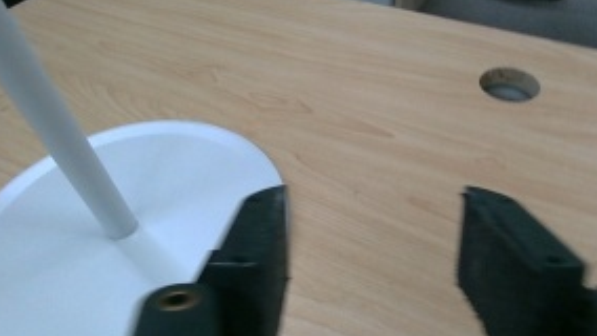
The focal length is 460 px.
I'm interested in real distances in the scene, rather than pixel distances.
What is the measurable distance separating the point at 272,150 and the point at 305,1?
0.241 meters

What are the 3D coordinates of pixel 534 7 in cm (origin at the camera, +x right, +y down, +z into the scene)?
(84.2, -57.2, 158.6)

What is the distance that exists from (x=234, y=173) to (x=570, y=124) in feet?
0.830

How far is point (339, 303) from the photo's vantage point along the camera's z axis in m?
0.251

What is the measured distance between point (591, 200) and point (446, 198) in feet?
0.308

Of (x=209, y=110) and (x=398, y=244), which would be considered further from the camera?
(x=209, y=110)

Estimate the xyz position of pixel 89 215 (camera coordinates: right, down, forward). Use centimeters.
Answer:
(-13.5, 3.1, 30.7)

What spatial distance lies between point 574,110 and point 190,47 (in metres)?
0.352

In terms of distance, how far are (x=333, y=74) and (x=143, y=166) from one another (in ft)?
0.584

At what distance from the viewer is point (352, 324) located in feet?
0.791

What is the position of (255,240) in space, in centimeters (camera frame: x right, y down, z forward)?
(-0.7, 1.3, 8.1)

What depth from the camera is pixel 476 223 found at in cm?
8.9

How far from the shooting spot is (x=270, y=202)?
9.7cm

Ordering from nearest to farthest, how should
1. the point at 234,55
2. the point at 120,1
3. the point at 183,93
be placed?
1. the point at 183,93
2. the point at 234,55
3. the point at 120,1

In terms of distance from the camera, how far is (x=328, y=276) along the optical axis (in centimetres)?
26.4

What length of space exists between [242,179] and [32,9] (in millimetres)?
410

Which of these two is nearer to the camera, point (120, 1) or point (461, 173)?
point (461, 173)

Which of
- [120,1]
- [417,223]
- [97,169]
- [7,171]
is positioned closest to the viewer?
[97,169]

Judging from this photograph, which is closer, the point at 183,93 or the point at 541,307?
the point at 541,307

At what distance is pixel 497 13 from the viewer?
1582 millimetres

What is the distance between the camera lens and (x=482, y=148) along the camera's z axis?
0.324 meters

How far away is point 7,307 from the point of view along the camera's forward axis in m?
0.261

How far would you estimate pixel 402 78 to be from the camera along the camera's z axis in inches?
15.51
